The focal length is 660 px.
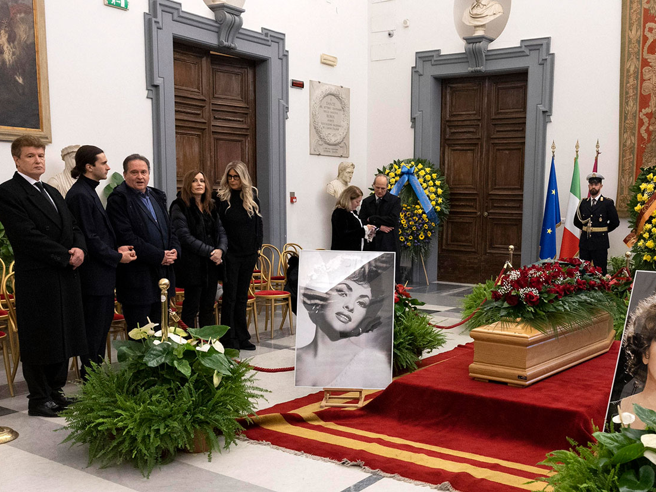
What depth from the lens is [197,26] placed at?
7.46 m

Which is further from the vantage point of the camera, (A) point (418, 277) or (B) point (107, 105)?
(A) point (418, 277)

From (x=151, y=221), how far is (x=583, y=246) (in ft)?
18.2

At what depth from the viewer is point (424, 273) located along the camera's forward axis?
32.6 feet

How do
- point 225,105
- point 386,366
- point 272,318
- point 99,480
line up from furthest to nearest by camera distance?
point 225,105
point 272,318
point 386,366
point 99,480

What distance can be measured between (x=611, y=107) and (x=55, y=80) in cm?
658

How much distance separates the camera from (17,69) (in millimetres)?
5816

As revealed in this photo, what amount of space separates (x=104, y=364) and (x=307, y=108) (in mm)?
6230

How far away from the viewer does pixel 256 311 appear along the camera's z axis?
6.18m

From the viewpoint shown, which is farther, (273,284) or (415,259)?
(415,259)

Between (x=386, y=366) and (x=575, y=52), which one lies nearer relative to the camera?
(x=386, y=366)

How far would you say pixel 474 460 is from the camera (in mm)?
3226

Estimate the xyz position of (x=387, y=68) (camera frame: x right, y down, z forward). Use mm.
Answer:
(918, -2734, 10142)

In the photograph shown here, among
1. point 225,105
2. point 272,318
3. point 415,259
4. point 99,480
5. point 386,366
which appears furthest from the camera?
point 415,259

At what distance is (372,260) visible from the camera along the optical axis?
410cm

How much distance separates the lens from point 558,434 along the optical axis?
11.0 ft

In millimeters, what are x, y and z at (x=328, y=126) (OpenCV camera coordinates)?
(0, -1722, 9477)

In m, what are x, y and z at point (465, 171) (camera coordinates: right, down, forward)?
(2.06, -1.13, 9.86)

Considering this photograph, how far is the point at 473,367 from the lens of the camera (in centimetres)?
398

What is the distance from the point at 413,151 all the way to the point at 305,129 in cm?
184

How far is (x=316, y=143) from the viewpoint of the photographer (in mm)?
9259

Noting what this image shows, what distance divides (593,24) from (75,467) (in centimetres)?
803

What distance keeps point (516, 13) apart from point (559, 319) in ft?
20.7
